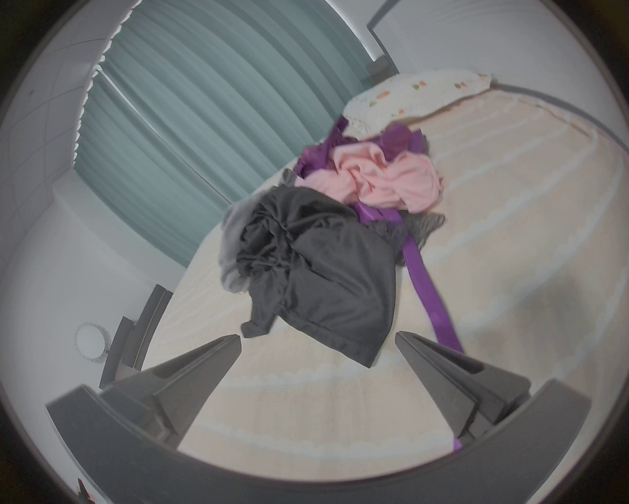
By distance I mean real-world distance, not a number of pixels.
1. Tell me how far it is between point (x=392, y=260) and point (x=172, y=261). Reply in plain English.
Around 3037 mm, point to point.
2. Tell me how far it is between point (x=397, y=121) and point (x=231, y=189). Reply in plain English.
Around 1535 mm, point to point.
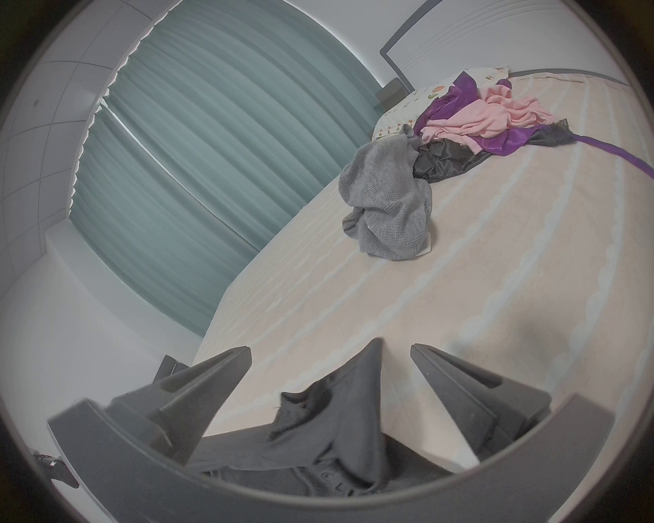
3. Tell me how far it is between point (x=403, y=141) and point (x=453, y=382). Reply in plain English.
Around 344 mm, point to point.
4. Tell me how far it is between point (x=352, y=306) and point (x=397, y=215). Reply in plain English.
Around 132 mm, point to point.
